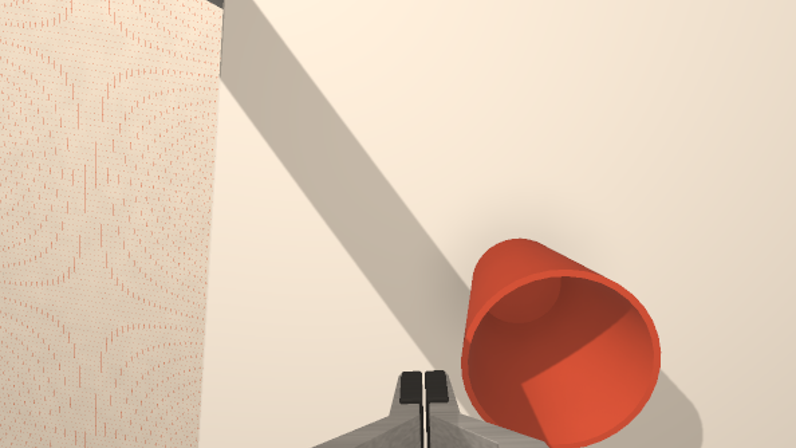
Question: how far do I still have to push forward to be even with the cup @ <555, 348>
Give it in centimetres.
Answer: 10.7 centimetres

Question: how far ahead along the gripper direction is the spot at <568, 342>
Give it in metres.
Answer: 0.104 metres

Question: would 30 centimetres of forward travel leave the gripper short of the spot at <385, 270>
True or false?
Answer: false

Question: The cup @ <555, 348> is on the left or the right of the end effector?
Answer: right

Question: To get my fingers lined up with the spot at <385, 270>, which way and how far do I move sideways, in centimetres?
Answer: left: 2.3 centimetres

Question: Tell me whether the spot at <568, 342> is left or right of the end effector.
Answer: right

